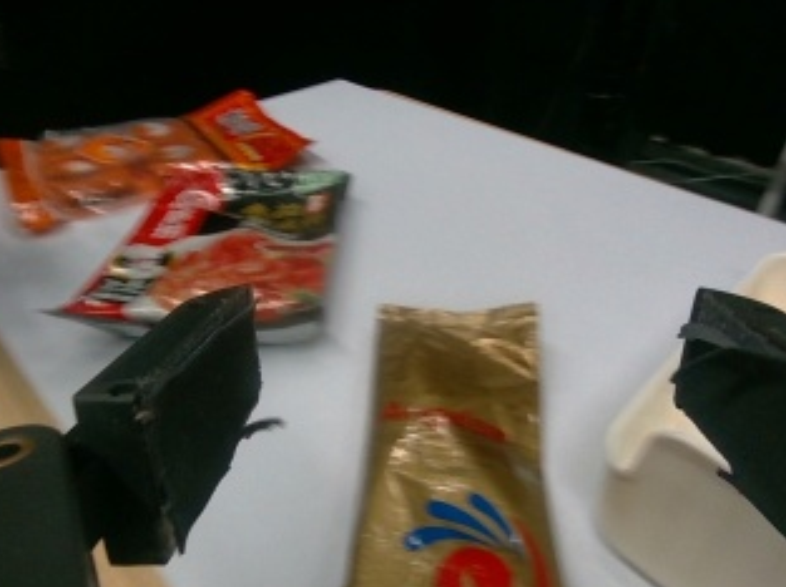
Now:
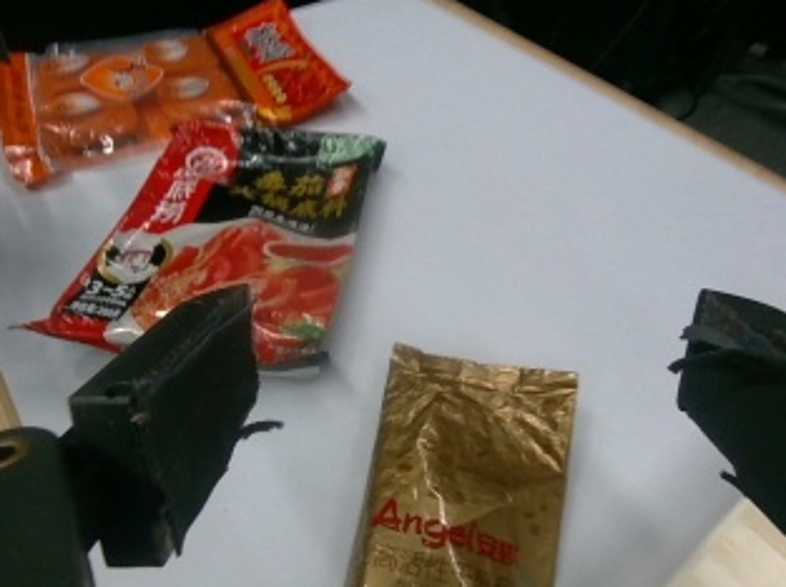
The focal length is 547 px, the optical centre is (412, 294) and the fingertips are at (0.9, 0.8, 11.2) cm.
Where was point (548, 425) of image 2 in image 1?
[518, 345]
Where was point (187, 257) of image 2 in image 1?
[190, 256]
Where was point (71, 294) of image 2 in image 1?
[87, 288]
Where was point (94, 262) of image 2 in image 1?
[104, 267]
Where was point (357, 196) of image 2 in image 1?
[332, 212]
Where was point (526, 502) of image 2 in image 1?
[509, 399]
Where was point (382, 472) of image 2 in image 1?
[383, 388]
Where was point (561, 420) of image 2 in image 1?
[528, 342]
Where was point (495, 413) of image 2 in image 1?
[472, 343]
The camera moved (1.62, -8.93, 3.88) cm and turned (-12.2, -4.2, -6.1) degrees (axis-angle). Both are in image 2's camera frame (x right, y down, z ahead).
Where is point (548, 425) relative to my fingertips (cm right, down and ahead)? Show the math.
Match in image 1: (518, 345)
Lens distortion: small
Without the rotation = (518, 345) rotated by (12.2, 4.2, 6.1) degrees = (561, 242)
Disparity in y = 242 - 425 = -183 px
Pixels from centre = 242 - 294 = -52 px
Depth = (focal length * move down - pixels from centre * move ahead) / disparity = (547 * (-8.93) - (-52) * 3.88) / (-183) = (-4884.71 - (-201.76)) / (-183) = -4682.95 / (-183) = 25.6 cm
Right of the camera = (x - centre x) * depth / focal length = (548 - 412) * 25.6 / 547 = 6.4 cm
Down from the camera = (y - centre y) * depth / focal length = (425 - 294) * 25.6 / 547 = 6.1 cm
From the fingertips = (right, down, depth) - fingertips = (6.4, 6.1, 25.6) - (0.9, 0.8, 11.2) = (5.5, 5.3, 14.4) cm
Is that point where the fingertips would close? no
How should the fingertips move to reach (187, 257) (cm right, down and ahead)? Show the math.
Match in image 1: (190, 256)
Lens distortion: small
Without the rotation = (190, 256) rotated by (12.2, 4.2, 6.1) degrees = (239, 116)
Disparity in y = 116 - 257 = -141 px
Pixels from centre = 116 - 294 = -178 px
Depth = (focal length * move down - pixels from centre * move ahead) / disparity = (547 * (-8.93) - (-178) * 3.88) / (-141) = (-4884.71 - (-690.64)) / (-141) = -4194.07 / (-141) = 29.7 cm
Right of the camera = (x - centre x) * depth / focal length = (187 - 412) * 29.7 / 547 = -12.2 cm
Down from the camera = (y - centre y) * depth / focal length = (257 - 294) * 29.7 / 547 = -2.0 cm
From the fingertips = (right, down, depth) - fingertips = (-12.2, -2.0, 29.7) - (0.9, 0.8, 11.2) = (-13.1, -2.8, 18.5) cm
Is that point where the fingertips would close? no
